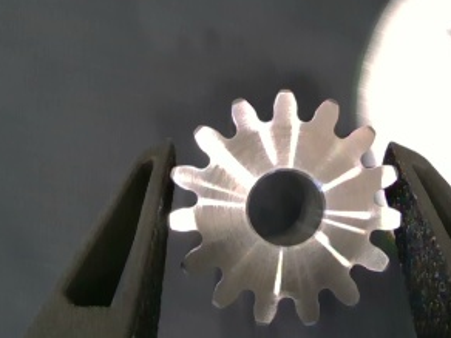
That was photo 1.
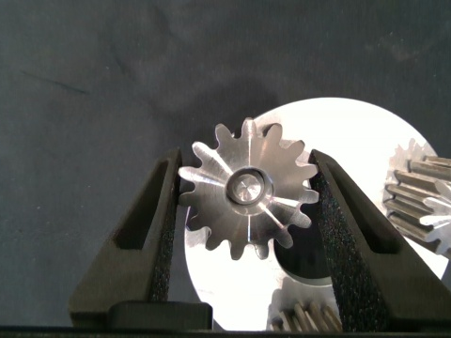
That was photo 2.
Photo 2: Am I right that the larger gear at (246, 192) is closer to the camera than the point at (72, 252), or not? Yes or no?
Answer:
yes
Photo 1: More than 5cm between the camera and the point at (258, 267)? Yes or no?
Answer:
yes
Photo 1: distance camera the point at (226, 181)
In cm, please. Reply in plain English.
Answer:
Measured from the camera, the point at (226, 181) is 10.6cm away.
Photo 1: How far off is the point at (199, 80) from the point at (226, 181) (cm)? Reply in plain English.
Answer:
The point at (199, 80) lies at a distance from the point at (226, 181) of about 7.8cm.
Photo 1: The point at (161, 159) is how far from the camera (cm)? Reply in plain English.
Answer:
Measured from the camera, the point at (161, 159) is 10.9cm away.
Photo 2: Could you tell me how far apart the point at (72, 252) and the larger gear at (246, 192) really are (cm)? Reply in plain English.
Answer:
The distance from the point at (72, 252) to the larger gear at (246, 192) is 10.6cm.
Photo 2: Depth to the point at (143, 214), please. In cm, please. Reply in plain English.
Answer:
From the lens, the point at (143, 214) is about 8.9cm away.
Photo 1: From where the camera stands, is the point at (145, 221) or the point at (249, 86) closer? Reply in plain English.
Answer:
Weighing the point at (145, 221) against the point at (249, 86) for camera distance, the nearer is the point at (145, 221).
